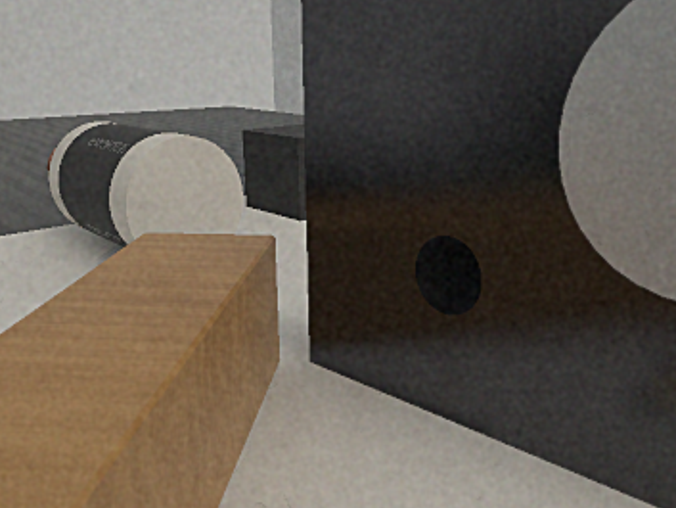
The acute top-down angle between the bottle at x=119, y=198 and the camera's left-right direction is 49°.
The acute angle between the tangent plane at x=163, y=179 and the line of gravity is 0°.
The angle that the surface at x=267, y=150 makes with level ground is 90°.
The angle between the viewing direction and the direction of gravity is 74°.
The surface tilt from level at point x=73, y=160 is 59°.
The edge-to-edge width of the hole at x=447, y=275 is 19 mm.
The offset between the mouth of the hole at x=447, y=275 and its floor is 18 mm.
